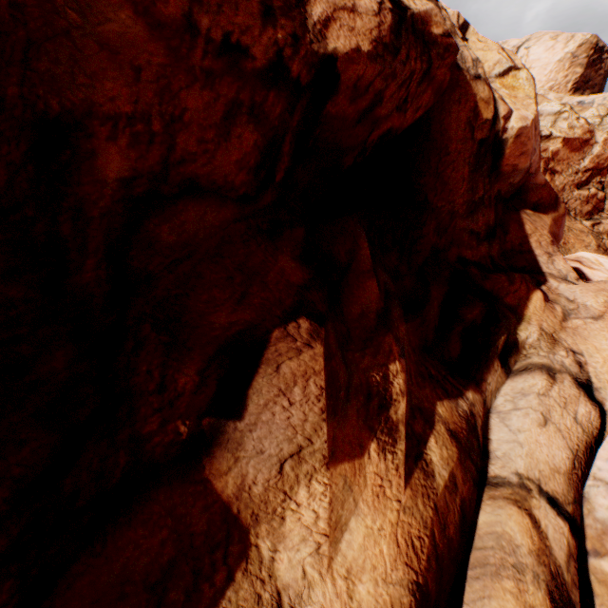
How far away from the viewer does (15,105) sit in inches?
87.6

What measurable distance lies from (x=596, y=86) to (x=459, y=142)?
108 meters

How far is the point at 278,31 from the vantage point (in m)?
2.83

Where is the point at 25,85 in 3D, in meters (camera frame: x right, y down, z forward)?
(-2.02, -1.58, 2.20)

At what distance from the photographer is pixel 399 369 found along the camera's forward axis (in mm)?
3912

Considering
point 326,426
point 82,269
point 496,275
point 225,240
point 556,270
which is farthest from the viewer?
point 556,270

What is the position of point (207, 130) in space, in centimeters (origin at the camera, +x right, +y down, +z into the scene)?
(-91, -163, 287)

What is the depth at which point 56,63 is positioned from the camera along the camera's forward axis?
2.21m

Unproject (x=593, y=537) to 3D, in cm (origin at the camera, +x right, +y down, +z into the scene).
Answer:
(435, 351, 457)

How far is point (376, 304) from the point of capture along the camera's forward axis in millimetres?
4266

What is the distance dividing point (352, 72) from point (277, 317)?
9.20 feet

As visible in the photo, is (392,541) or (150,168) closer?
(150,168)

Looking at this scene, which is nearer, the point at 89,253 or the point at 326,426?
the point at 89,253

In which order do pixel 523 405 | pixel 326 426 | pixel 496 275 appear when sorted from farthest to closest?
pixel 496 275 > pixel 523 405 > pixel 326 426

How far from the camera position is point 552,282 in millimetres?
7305

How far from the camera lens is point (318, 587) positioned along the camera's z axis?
275cm

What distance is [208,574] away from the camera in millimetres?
2578

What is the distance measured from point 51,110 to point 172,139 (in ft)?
2.76

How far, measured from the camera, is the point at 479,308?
18.3 feet

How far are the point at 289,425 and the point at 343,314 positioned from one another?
5.15ft

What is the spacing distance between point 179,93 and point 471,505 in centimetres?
581

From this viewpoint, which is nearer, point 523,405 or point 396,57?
point 396,57

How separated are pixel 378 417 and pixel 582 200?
2549cm
